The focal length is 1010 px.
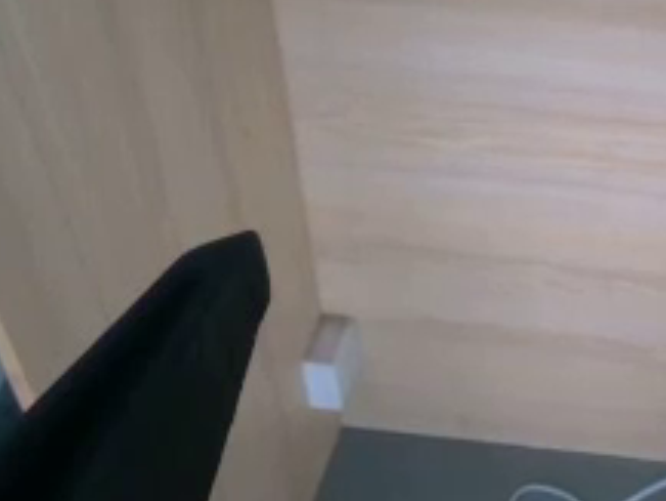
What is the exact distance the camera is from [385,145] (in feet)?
3.538

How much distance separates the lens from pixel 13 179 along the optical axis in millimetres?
685

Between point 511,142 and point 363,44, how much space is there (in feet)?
0.564

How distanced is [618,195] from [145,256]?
1.555 feet

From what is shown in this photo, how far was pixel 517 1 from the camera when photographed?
938 millimetres

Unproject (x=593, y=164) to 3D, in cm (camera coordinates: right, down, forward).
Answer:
(26.4, -8.8, 102.0)

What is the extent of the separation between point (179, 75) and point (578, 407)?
2.149 ft

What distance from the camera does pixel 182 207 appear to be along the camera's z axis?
2.936ft

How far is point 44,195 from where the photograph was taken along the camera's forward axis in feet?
2.354

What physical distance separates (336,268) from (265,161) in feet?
0.672

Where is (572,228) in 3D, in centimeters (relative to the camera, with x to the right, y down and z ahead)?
(25.6, -2.3, 107.7)

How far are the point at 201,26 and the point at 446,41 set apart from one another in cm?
23.2

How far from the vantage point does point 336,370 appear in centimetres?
120.5

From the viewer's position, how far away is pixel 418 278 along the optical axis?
117.7 centimetres

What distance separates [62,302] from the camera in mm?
753

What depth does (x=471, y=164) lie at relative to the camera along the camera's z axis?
1.062 m

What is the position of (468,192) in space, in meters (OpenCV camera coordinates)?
(0.144, -0.061, 1.083)
